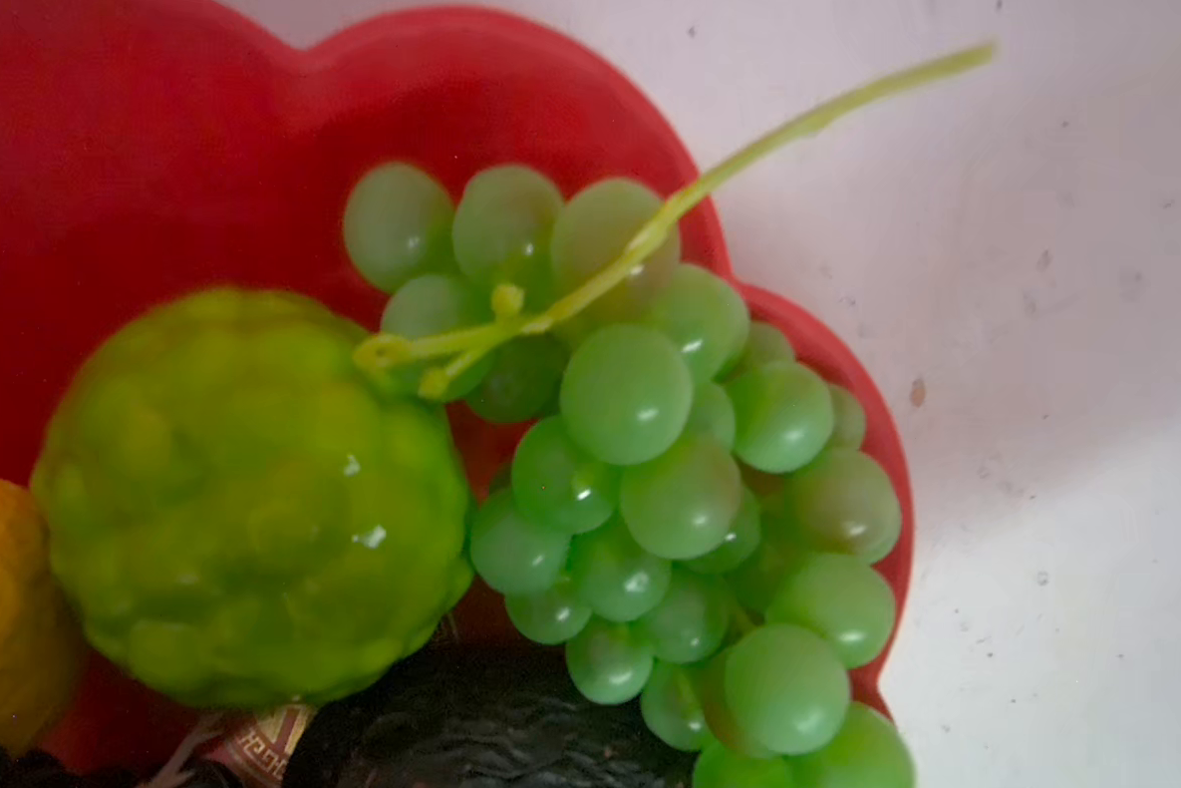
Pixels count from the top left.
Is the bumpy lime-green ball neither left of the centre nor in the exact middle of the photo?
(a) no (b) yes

a

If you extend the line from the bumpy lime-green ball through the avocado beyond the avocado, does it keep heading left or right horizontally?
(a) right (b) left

a

